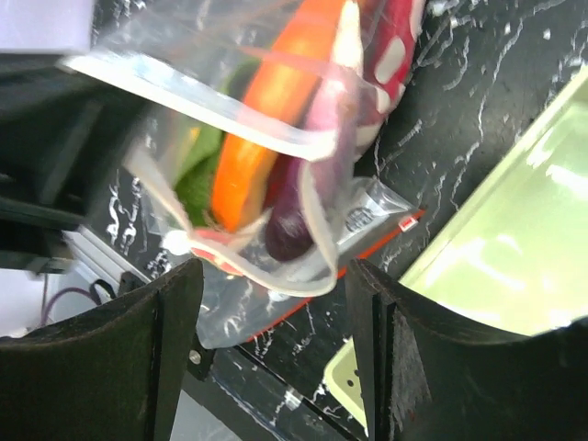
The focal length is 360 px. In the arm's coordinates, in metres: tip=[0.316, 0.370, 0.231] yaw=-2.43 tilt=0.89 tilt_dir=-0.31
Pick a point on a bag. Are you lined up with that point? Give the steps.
Bag: at (242, 222)
Going straight down, the gripper lands at: (396, 217)
Error right in the image ≈ -0.074 m
Error up in the image ≈ 0.003 m
Image right, in the arm's axes = (cos(yaw), sin(yaw)) = (cos(-2.43), sin(-2.43)) = (-0.757, -0.653)
Image up, in the arm's axes = (-sin(yaw), cos(yaw)) = (0.653, -0.757)
Move = error right * image right + error up * image up = -0.074 * (-0.757, -0.653) + 0.003 * (0.653, -0.757) = (0.058, 0.046) m
New position = tip + move = (0.316, 0.370) + (0.058, 0.046) = (0.374, 0.416) m
Distance to move = sqrt(0.058^2 + 0.046^2) = 0.074 m
Lined up (within 0.02 m)? 0.074 >= 0.02, so no
